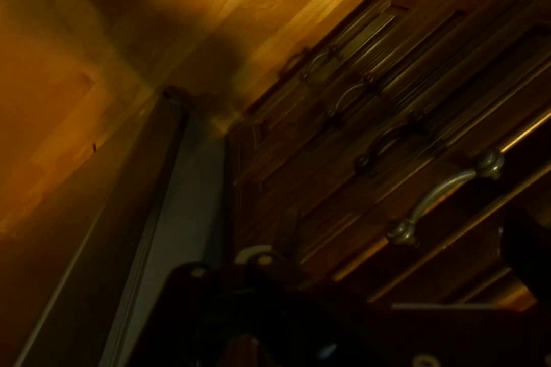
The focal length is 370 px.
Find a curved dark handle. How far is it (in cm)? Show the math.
Location: (411, 128)
Edges: (354, 166), (423, 118)
Apparent span = √((423 − 354)² + (166 − 118)²) = 84 px
Physical span ≈ 9.6 cm
Distance from the camera = focal length × physical span / apparent span = 370 × 9.6 / 84 = 42.3 cm
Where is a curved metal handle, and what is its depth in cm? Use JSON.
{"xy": [332, 50], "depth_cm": 78.4}
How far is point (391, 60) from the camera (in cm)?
58.5
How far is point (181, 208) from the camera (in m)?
0.60
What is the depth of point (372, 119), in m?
0.51
